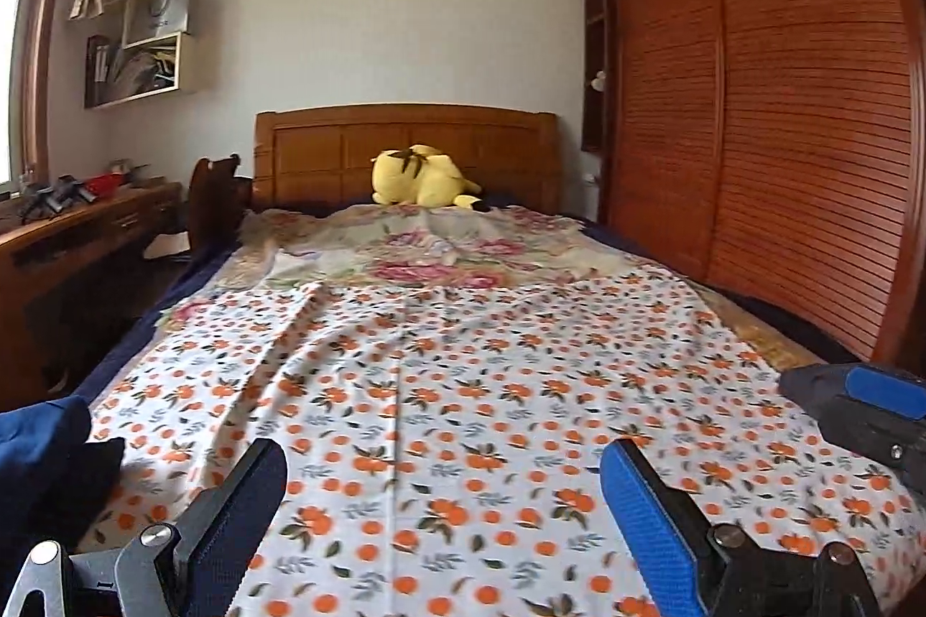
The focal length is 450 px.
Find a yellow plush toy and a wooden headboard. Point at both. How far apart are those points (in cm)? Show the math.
Yellow plush toy: pixel (419, 176), depth ≈ 177.0 cm
Wooden headboard: pixel (311, 156), depth ≈ 186.4 cm
Gap in the image plane ≈ 52.6 cm
Depth gap = 186.4 − 177.0 = 9.4 cm
Distance = √(gap in the image plane² + depth gap²) = √(52.6² + 9.4²) = 53.4 cm
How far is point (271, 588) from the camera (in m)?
0.321
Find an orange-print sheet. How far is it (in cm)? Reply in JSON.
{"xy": [443, 584], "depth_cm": 33.8}
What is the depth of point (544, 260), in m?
1.328
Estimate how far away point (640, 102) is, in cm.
146.1
